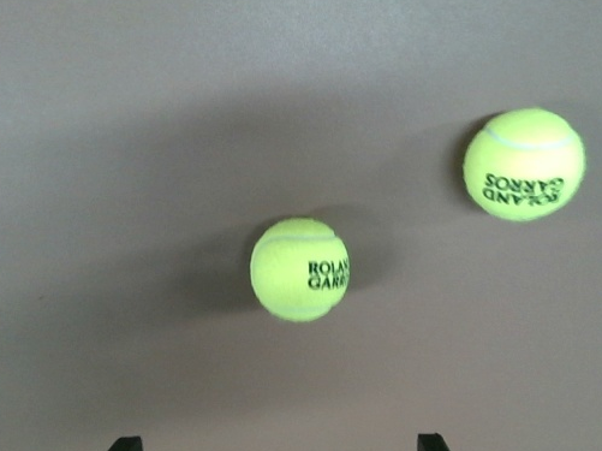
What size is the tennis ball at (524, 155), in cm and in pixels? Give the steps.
Actual size: about 6.5 cm
Endpoints: (524, 110), (524, 220)
Size in the image = 220 - 110 = 110 px
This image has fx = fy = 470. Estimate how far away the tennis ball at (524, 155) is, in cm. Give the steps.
Distance from the camera = focal length * actual size / size in the image = 470 * 6.5 / 110 = 27.8 cm
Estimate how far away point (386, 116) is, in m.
0.307
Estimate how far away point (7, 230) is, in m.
0.337
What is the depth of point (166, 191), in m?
0.327
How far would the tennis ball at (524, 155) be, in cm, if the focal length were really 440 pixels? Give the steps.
Distance from the camera = focal length * actual size / size in the image = 440 * 6.5 / 110 = 26.0 cm
